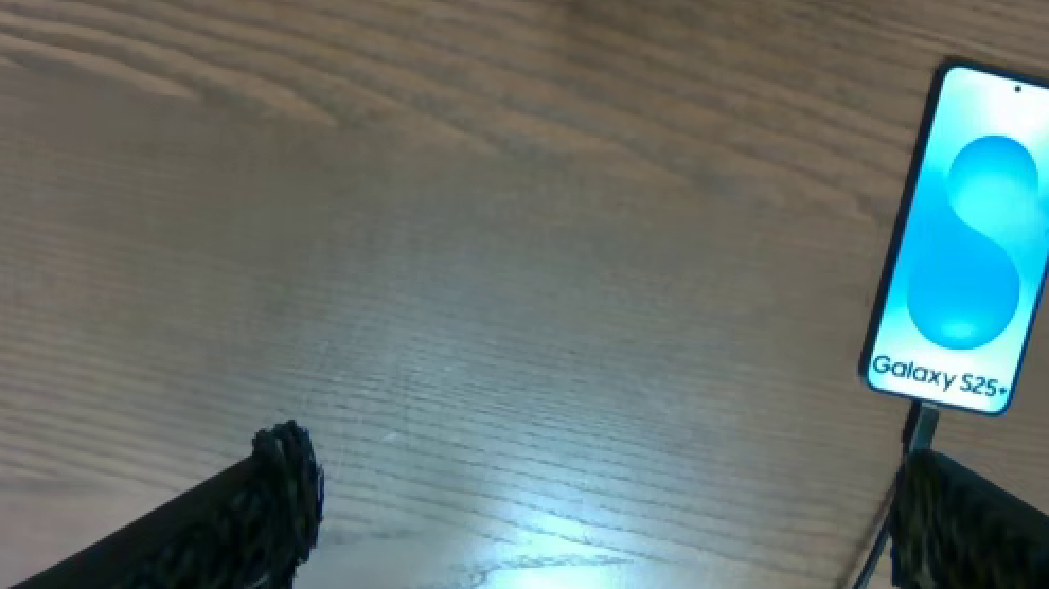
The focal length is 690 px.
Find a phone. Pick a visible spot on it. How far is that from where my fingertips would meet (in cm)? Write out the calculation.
Where the fingertips would meet: pixel (598, 492), depth ≈ 9.5 cm
Phone: pixel (1007, 119), depth ≈ 31.6 cm
Forward = object depth − fingertip depth = 31.6 − 9.5 = 22.1 cm
Right of the fingertips ≈ 18.7 cm
Down from the fingertips ≈ -9.3 cm
Total distance = √(forward² + right² + down²) = √(22.1² + 18.7² + (-9.3)²) = 30.4 cm
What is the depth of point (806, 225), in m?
0.32
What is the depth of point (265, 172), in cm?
30.4
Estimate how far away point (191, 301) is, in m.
0.31
